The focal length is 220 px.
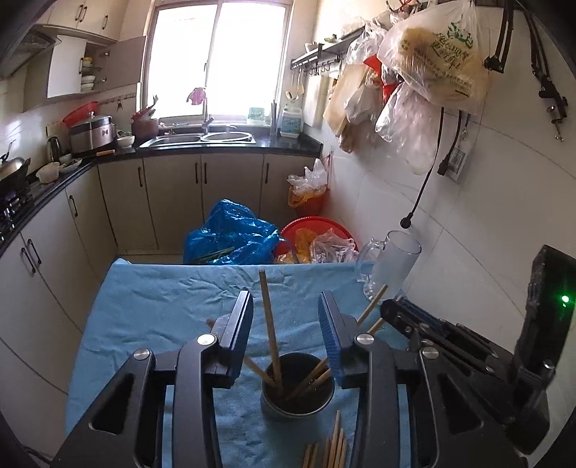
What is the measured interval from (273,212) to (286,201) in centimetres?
11.5

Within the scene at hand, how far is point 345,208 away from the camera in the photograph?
1028 millimetres

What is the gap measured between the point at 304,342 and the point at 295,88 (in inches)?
64.90

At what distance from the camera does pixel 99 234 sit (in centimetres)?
106.0

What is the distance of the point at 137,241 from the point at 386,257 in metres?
1.586

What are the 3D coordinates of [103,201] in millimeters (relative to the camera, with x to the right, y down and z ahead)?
(-1224, -259, 1094)

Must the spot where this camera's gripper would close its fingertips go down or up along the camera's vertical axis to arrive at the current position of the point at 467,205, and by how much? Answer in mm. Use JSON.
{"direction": "up", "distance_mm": 121}

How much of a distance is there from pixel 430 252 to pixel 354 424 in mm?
494

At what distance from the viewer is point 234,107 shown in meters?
1.527

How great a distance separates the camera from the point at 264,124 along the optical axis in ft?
5.266

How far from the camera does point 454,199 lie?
444mm

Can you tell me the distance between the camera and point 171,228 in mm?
1346

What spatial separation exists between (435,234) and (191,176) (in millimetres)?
1234

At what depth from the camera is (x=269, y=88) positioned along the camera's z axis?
149.1 centimetres

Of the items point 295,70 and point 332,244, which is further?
point 295,70

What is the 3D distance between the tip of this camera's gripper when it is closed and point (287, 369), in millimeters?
162

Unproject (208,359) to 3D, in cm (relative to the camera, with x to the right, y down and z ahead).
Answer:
(-2.8, 4.2, 6.8)

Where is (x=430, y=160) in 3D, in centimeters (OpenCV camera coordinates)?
(39.5, -21.7, 48.3)

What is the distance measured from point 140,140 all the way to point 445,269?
182.3 centimetres

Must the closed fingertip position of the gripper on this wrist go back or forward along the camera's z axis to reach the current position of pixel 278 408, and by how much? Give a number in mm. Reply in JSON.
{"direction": "forward", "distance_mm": 53}

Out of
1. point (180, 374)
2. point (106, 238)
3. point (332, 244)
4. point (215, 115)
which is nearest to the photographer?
point (180, 374)

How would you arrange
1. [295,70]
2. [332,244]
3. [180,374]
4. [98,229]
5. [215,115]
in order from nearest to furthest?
[180,374] < [332,244] < [98,229] < [295,70] < [215,115]

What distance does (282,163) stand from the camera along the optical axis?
126.8 cm

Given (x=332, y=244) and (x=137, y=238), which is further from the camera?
(x=137, y=238)

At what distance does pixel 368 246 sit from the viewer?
41.9 cm

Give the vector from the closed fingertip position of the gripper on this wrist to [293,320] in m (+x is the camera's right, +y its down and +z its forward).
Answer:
(0.015, 0.116, 0.265)
